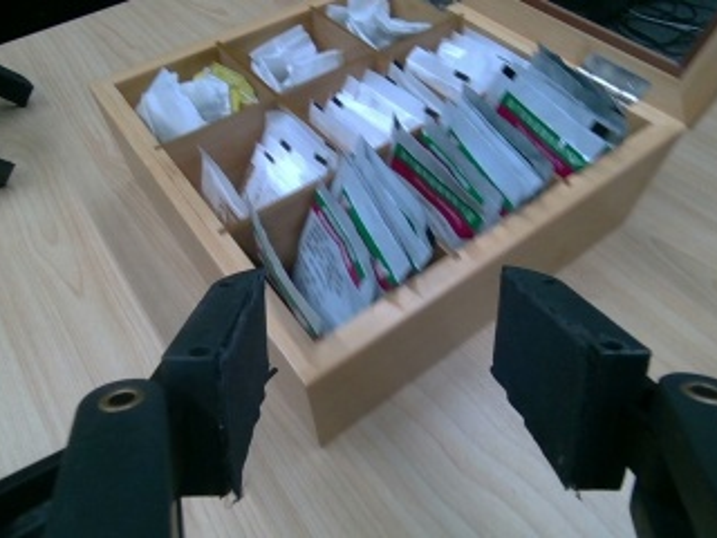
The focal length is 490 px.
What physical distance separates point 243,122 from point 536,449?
220mm

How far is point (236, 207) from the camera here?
0.770ft

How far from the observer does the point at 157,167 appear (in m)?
0.234

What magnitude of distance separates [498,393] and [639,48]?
194 millimetres

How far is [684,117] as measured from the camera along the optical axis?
251mm

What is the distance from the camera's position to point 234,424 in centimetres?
7.3

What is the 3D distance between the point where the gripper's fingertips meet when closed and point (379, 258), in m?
0.078

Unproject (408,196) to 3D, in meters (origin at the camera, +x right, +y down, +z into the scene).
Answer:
(0.020, -0.029, 0.197)

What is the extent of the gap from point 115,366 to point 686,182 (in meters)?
0.370

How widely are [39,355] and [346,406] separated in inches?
6.78

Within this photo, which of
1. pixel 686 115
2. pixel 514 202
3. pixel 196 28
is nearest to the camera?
pixel 514 202

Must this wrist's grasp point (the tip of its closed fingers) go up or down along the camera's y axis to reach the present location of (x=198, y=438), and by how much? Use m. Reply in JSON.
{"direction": "down", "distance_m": 0.018}

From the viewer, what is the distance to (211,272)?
9.24 inches

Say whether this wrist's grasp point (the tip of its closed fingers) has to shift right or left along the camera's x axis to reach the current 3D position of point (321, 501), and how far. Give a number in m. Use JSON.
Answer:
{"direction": "left", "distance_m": 0.021}

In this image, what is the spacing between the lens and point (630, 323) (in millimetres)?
266

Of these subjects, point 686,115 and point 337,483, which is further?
point 686,115

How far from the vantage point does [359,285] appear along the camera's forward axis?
7.73 inches

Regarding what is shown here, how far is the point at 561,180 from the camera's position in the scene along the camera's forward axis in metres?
0.226

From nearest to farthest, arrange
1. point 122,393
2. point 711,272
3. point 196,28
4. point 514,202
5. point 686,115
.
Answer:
point 122,393 < point 514,202 < point 686,115 < point 711,272 < point 196,28

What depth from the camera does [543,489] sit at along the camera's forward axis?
0.711 feet

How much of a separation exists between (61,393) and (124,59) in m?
0.314

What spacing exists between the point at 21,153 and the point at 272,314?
296 millimetres

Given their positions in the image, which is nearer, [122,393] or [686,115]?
[122,393]

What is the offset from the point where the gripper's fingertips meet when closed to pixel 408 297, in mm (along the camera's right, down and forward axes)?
(14, 4, 75)

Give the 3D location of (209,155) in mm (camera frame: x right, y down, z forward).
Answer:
(-81, -61, 261)

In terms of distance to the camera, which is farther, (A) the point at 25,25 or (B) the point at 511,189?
(A) the point at 25,25

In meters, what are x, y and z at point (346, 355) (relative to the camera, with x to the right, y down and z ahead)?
(-0.005, 0.031, 0.174)
